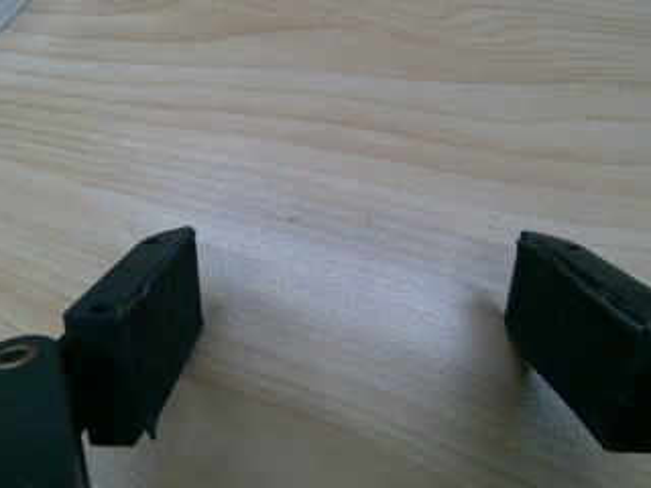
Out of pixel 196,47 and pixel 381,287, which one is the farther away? pixel 196,47
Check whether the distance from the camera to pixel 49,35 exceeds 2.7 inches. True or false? true
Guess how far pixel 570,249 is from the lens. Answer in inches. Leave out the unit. 3.2
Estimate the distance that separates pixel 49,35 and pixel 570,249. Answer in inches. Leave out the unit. 6.7
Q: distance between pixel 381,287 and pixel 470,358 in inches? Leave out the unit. 1.0
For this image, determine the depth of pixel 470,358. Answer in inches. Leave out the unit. 3.9
